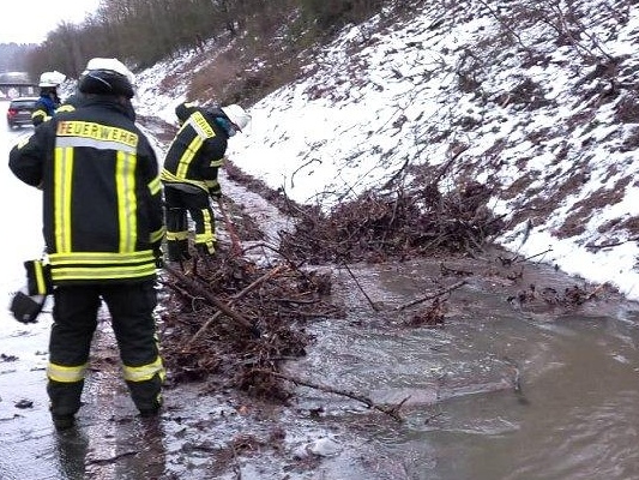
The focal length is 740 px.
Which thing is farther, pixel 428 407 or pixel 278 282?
pixel 278 282

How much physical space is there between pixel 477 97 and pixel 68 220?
9.78 m

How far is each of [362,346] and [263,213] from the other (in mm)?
6098

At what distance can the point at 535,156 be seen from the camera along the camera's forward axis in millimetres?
9273

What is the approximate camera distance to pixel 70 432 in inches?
154

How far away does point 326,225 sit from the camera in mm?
8688

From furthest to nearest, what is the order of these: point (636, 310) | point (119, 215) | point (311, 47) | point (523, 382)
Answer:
1. point (311, 47)
2. point (636, 310)
3. point (523, 382)
4. point (119, 215)

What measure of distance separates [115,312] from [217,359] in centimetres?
116

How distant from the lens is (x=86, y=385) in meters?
4.55

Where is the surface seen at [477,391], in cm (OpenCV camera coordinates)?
(95, 91, 449)

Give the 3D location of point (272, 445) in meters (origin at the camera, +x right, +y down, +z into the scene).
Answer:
(-0.24, 1.05, 3.79)

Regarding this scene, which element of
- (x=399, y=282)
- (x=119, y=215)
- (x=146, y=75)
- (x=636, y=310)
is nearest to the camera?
(x=119, y=215)

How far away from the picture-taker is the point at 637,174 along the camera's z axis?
7573 mm

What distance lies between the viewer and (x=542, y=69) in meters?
11.9

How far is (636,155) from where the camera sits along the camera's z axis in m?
7.89

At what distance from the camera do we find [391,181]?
10.2 meters

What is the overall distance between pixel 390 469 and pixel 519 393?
49.1 inches

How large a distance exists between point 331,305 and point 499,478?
8.99ft

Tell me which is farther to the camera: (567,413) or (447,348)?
(447,348)

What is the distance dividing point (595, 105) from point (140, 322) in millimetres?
7600

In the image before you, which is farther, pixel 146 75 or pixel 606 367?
pixel 146 75

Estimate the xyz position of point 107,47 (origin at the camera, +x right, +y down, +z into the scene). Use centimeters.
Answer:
(-1899, -1722, 6652)

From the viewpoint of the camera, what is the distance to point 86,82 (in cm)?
376
